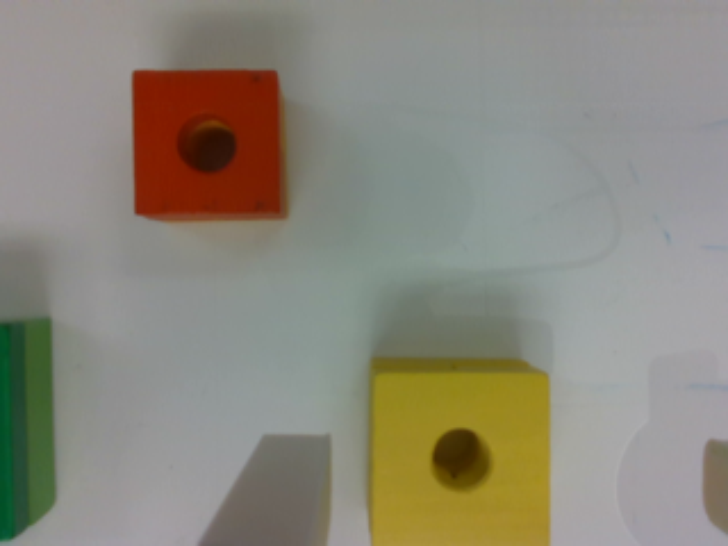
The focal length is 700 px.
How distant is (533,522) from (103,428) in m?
0.134

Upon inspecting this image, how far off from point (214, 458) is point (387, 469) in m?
0.061

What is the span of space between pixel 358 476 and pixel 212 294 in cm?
7.5

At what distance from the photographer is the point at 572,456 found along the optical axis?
229 millimetres

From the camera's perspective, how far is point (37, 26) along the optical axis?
0.222m

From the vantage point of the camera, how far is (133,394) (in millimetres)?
223

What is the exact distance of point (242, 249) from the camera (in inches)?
8.84

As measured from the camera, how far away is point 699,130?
232mm

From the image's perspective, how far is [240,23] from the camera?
225 millimetres

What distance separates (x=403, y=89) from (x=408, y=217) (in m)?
0.041

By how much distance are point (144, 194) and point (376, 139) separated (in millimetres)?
76

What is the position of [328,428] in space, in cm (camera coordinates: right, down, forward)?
(-1.2, 5.1, 22.5)

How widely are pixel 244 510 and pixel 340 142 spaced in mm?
142

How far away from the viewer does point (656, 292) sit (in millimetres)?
231

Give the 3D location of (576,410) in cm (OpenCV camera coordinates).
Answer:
(6.9, 4.6, 22.9)

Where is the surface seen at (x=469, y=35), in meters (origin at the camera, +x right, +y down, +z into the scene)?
(0.034, -0.077, 0.228)

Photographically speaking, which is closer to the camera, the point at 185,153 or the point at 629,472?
the point at 185,153

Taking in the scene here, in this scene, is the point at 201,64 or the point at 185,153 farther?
the point at 201,64

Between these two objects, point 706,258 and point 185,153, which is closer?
point 185,153

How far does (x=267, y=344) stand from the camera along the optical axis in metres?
0.225

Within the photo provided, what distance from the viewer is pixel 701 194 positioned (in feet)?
0.760
